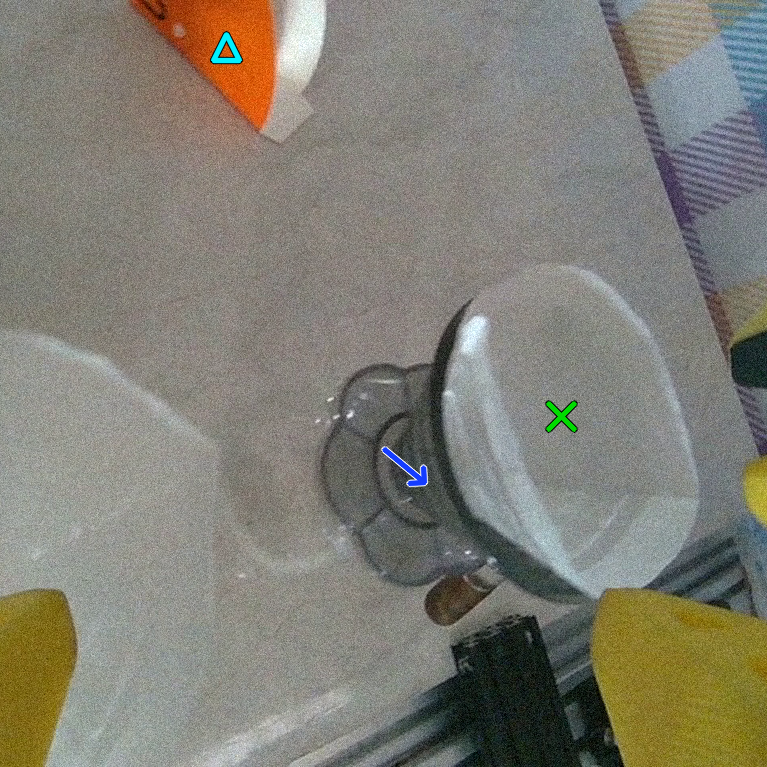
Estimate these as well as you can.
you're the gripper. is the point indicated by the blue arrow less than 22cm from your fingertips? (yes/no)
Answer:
Yes
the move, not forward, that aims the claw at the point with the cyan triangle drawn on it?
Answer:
Left: 6.0cm, up: 9.1cm
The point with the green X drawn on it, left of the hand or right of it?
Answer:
Right
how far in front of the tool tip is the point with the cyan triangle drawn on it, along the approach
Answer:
~35.3cm
